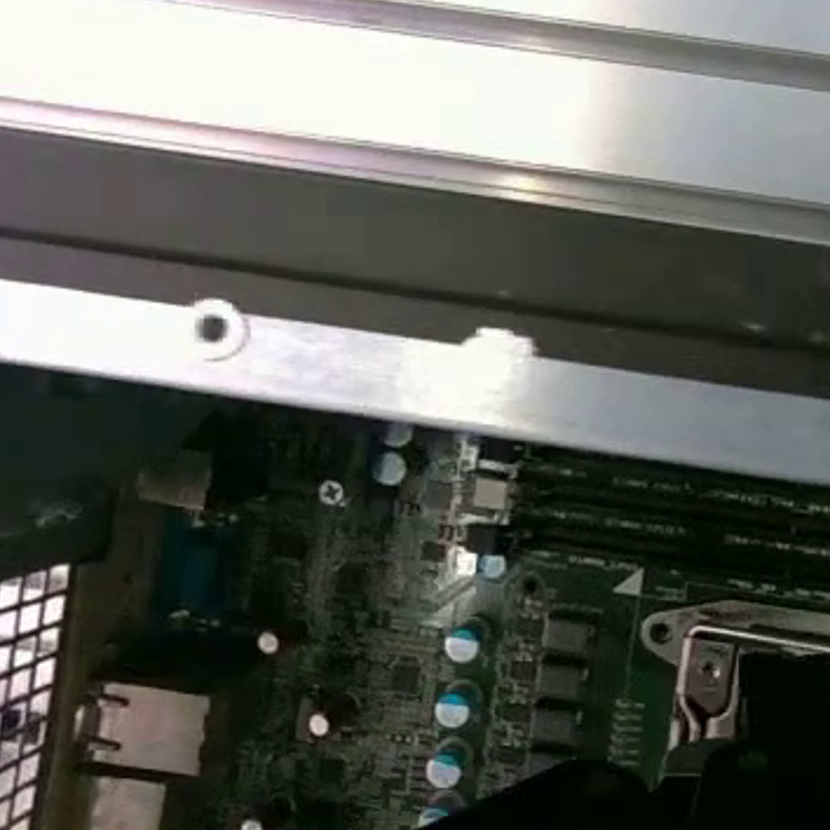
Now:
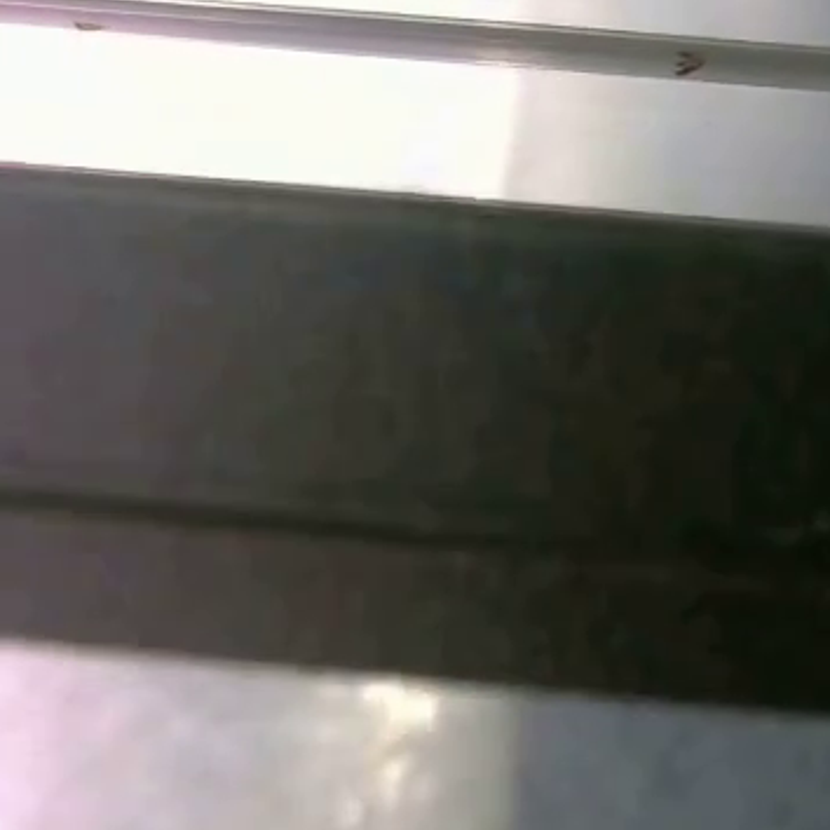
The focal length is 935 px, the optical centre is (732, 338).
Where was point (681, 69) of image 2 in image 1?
out of view
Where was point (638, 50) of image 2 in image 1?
[816, 68]
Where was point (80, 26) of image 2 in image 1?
[362, 23]
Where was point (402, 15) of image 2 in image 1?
[627, 28]
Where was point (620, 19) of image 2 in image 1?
[805, 43]
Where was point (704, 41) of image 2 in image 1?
out of view
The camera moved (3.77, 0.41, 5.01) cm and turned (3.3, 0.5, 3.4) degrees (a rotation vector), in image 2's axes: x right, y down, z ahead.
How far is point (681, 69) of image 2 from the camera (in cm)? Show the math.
Same point in image 1: out of view, so can't triangulate
Depth ≈ 21.0 cm
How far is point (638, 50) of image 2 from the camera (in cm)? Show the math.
Same point in image 1: (816, 68)
Lens distortion: small
With the camera's turn undone = (816, 68) rotated by (-3.3, -0.5, -3.4) degrees = (792, 121)
Parallax in x = 792 - 638 = 154 px
Pixels from centre = 792 - 732 = 60 px
Depth = (focal length * move right - pixels from centre * move ahead) / parallax = (935 * 3.77 - 60 * 5.01) / 154 = (3524.95 - 300.6) / 154 = 3224.35 / 154 = 20.9 cm
